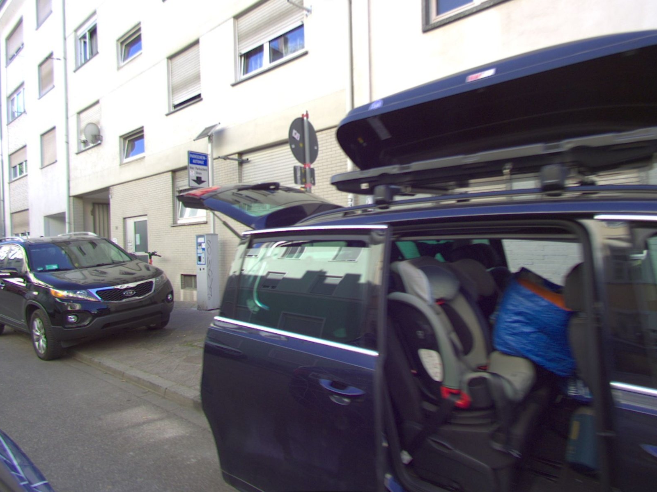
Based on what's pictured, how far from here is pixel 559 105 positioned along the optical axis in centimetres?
225

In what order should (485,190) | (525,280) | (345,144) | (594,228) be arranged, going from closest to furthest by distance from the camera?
(594,228)
(485,190)
(525,280)
(345,144)

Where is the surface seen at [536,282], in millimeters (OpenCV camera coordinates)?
(960, 165, 1884)

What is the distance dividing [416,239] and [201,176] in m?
7.68

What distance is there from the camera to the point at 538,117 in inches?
90.2

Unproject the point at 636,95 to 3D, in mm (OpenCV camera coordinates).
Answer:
(1550, -736, 2048)

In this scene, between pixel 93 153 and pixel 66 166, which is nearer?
pixel 93 153

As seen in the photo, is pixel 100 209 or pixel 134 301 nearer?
pixel 134 301

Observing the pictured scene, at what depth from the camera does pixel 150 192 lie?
1115cm

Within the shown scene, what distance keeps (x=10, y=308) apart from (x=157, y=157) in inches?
221

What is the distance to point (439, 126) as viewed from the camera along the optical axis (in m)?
2.58

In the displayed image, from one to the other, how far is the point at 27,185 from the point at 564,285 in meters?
22.0

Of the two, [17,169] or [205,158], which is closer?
[205,158]

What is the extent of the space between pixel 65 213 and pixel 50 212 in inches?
67.9

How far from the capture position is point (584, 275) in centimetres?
161

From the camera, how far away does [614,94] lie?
213 centimetres

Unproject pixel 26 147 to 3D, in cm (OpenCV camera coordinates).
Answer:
(-1346, -428, 1839)

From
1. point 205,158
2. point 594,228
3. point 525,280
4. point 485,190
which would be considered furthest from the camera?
point 205,158

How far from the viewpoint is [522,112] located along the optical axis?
91.7 inches

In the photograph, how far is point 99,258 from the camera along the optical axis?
25.9 ft

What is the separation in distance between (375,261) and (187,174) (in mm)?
9163

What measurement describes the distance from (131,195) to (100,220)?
5.18 meters

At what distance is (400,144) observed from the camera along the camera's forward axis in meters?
2.84
